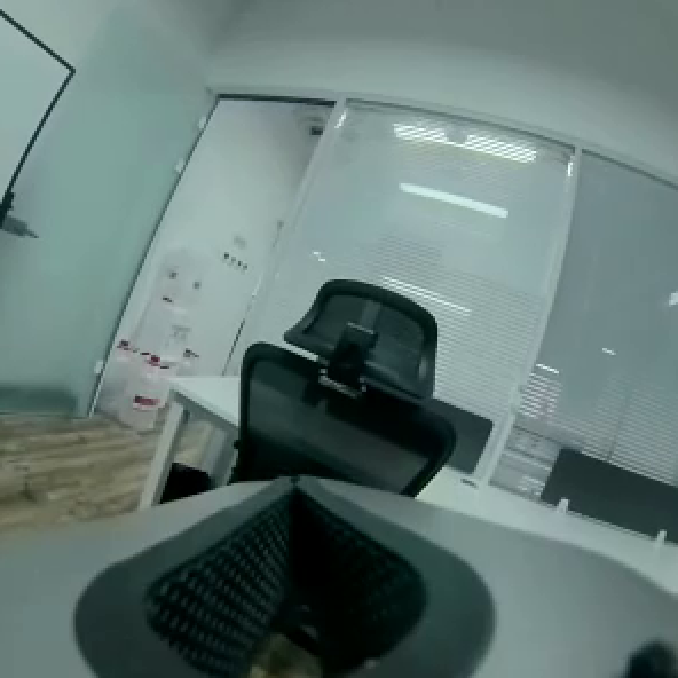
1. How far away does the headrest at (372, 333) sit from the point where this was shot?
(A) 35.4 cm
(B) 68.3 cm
(B) 68.3 cm
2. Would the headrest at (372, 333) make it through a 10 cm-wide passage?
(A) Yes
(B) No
(B) No
